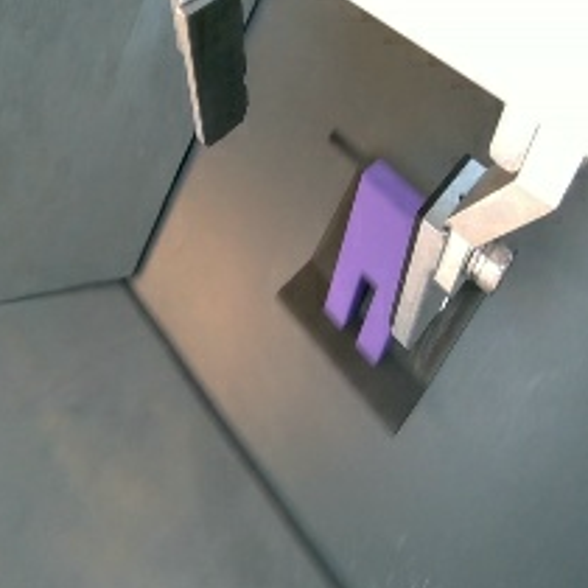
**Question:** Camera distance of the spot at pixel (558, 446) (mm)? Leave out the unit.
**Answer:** 295

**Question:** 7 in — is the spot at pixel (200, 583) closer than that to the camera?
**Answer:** No

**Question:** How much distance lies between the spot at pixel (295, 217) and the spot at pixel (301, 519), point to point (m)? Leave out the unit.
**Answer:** 0.198

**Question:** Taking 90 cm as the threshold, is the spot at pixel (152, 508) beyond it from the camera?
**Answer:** No

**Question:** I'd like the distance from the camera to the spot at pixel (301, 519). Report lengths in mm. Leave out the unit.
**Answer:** 382

